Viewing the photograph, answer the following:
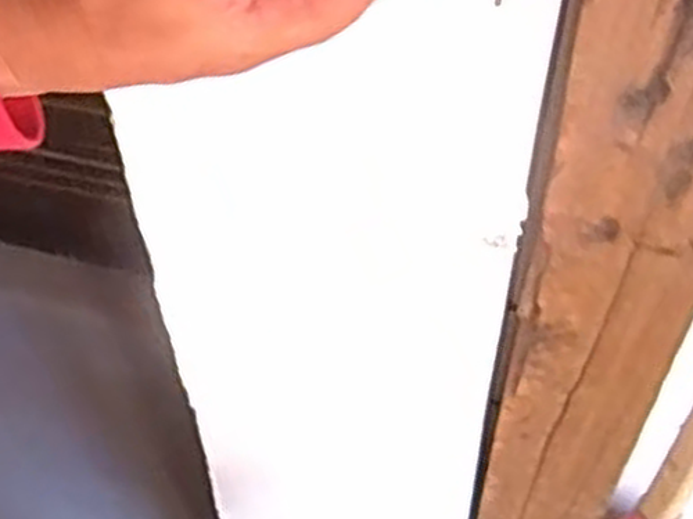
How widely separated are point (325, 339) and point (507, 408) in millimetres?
136

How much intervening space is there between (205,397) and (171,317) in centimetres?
10.3

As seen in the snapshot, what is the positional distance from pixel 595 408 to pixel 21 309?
0.98 m

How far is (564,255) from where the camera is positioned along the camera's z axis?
17.51 inches

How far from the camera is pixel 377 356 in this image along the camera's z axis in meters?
0.67

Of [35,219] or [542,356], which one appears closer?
[542,356]

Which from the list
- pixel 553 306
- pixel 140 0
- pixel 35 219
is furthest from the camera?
pixel 35 219

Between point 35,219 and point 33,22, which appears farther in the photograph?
point 35,219

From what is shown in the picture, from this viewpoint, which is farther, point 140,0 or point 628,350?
point 628,350

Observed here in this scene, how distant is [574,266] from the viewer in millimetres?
449

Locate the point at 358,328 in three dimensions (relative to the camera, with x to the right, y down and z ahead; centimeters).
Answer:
(0.6, 4.3, 66.4)

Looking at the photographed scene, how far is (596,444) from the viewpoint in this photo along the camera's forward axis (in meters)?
0.57

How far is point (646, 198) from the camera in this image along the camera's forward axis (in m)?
0.40

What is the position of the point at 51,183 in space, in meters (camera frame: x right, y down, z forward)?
(-0.363, -0.093, 1.254)

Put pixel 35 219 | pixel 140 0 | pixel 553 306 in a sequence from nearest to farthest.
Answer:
1. pixel 140 0
2. pixel 553 306
3. pixel 35 219

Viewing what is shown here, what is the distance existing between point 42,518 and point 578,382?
1.04 m

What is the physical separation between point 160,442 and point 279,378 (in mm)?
689

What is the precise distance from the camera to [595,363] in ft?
1.66

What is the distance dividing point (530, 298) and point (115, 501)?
985 millimetres

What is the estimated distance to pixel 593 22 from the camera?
34.0 cm

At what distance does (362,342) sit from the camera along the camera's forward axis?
0.67 metres

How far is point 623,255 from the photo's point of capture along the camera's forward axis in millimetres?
434

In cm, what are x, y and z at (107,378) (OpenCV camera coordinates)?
(-30.6, 15.2, 132.1)
